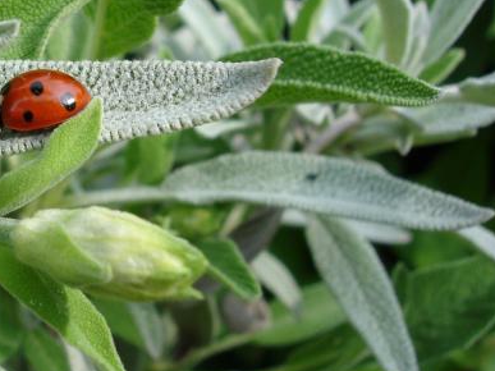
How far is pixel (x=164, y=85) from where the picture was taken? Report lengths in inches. 4.4 in
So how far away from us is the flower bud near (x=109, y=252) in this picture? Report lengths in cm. 10.7 cm
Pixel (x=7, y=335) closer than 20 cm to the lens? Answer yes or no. yes
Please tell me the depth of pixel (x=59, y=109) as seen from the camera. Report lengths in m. 0.110 m
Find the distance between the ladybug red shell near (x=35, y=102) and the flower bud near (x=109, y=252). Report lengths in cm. 1.1 cm
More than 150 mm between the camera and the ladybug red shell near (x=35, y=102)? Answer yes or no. no
